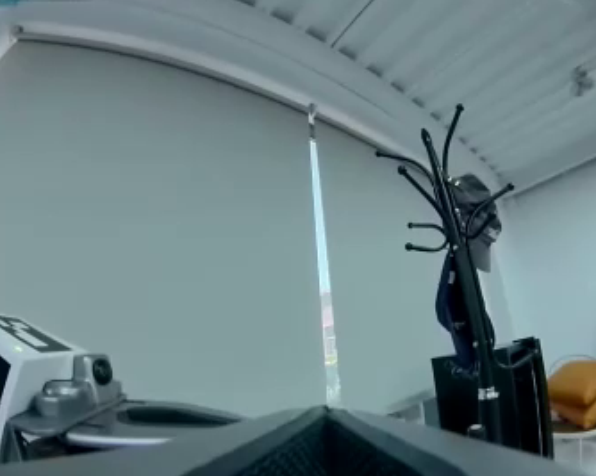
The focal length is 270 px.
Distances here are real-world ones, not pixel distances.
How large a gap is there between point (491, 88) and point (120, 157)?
2283mm

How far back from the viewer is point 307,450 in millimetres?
79

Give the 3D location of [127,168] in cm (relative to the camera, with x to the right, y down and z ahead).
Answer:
(-56.4, -24.0, 84.6)

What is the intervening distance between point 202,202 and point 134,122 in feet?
1.327

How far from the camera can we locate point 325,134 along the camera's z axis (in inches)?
55.18

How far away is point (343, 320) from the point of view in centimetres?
103.9

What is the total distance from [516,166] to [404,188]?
170.6cm

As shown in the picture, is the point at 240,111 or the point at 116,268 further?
the point at 240,111

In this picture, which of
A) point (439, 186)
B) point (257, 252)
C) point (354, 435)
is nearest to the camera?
point (354, 435)

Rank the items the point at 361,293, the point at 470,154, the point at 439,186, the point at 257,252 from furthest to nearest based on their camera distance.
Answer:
the point at 470,154
the point at 361,293
the point at 257,252
the point at 439,186

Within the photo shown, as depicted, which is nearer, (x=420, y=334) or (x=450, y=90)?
(x=420, y=334)

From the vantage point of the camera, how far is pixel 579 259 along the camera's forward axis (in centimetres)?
158.8

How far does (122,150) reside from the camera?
85.7 cm

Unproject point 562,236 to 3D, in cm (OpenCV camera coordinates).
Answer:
(234.6, -10.6, 174.6)

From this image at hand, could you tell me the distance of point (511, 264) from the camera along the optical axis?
6.525 ft

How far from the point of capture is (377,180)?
57.82 inches

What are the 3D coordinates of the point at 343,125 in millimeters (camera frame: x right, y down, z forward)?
(245, -647, 1498)

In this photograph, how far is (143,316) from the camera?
0.710 metres

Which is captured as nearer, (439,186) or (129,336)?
(439,186)

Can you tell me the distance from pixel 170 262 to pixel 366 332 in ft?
2.630

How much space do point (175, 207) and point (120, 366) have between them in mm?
508

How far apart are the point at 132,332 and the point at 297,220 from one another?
0.706m

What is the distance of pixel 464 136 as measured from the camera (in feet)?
6.717
